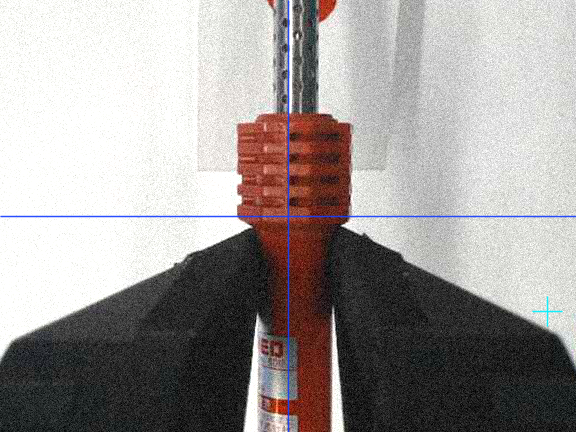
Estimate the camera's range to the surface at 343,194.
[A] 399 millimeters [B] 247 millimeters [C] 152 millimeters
C
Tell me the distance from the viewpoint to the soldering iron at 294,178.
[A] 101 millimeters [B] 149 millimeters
B
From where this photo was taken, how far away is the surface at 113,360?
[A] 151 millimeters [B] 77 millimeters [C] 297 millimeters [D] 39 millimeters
B
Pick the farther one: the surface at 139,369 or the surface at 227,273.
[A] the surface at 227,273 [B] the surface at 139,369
A
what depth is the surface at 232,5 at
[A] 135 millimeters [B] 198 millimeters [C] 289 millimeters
B
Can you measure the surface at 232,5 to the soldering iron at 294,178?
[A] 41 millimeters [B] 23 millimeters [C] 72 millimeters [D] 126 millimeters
C
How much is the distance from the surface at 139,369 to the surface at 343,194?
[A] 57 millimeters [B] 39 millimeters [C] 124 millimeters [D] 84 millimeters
D
